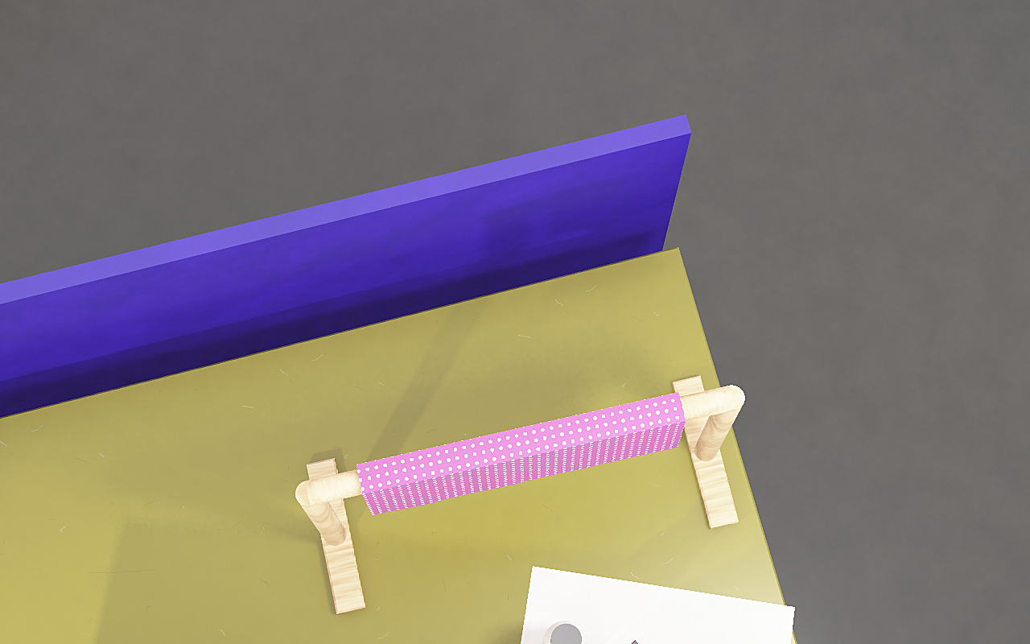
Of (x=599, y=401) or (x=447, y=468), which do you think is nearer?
(x=447, y=468)

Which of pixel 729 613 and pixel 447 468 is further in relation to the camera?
pixel 729 613

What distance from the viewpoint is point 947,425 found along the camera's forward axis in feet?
9.040

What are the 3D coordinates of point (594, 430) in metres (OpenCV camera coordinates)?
(0.072, 0.098, 1.644)

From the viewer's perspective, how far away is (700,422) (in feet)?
6.273

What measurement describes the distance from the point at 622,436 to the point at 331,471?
15.15 inches

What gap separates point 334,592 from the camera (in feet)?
6.121

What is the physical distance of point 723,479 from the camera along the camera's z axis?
1.896m

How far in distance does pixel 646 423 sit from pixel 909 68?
1451mm

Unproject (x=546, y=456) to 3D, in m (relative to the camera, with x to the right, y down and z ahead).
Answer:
(0.029, 0.123, 1.658)

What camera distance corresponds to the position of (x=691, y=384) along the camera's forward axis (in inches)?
75.70

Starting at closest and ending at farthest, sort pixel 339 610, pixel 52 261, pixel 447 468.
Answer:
pixel 447 468
pixel 339 610
pixel 52 261

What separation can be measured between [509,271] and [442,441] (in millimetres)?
256

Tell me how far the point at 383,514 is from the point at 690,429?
0.334 metres

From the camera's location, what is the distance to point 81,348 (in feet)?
6.385

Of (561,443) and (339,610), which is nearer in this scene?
(561,443)

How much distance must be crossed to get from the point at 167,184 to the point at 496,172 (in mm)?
1204

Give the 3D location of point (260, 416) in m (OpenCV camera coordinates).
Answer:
(-0.270, 0.100, 1.927)

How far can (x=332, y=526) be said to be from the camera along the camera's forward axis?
1.774 meters

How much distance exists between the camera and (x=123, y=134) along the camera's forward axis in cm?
288.4

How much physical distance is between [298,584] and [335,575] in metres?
0.043

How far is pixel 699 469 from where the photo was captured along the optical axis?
6.229 ft

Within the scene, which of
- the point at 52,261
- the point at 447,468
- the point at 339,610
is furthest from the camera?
the point at 52,261
